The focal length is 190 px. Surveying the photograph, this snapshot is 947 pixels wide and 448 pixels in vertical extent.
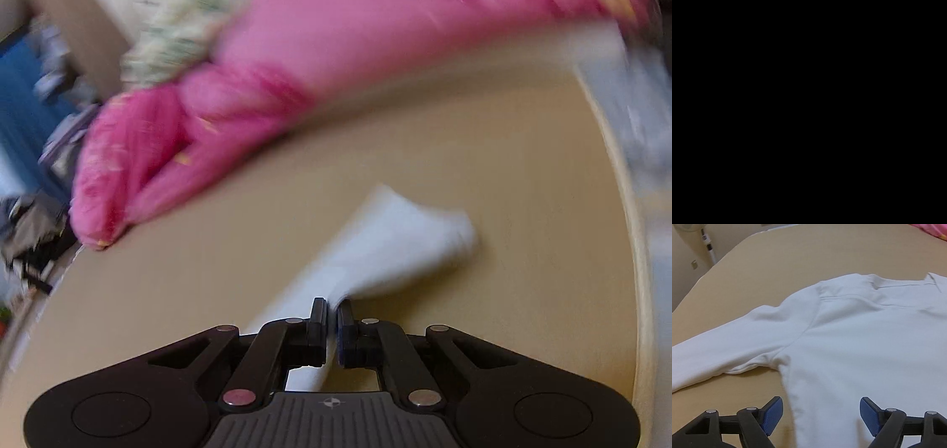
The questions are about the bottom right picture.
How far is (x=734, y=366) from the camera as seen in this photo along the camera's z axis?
0.260 meters

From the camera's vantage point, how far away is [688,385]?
251 mm

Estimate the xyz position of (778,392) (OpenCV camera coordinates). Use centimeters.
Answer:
(-3.9, 6.9, 22.2)

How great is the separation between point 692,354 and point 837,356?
271 mm

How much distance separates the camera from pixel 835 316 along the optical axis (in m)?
0.289

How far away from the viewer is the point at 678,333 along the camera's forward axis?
0.382 metres

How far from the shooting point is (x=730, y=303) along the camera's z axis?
16.76 inches

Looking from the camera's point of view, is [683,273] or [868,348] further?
[683,273]

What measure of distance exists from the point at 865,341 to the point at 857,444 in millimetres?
135

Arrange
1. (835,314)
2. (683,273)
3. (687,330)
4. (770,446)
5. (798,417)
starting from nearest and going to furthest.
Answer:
(770,446)
(798,417)
(835,314)
(687,330)
(683,273)

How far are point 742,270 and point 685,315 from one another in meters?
0.253

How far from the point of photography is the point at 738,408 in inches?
8.37

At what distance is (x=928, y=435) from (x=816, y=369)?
0.170m

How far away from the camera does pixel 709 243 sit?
1.617 metres

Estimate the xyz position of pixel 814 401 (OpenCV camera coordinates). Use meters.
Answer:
(0.004, 0.071, 0.197)

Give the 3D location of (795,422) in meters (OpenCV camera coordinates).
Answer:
(-0.016, 0.091, 0.184)

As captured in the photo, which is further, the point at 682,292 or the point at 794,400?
the point at 682,292

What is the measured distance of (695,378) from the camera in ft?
0.832

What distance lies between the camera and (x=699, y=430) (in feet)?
0.247

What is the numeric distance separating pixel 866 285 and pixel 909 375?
0.205m

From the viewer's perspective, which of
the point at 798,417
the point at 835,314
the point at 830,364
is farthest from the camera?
the point at 835,314

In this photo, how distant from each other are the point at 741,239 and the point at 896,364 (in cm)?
214.0

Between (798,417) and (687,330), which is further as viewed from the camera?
(687,330)
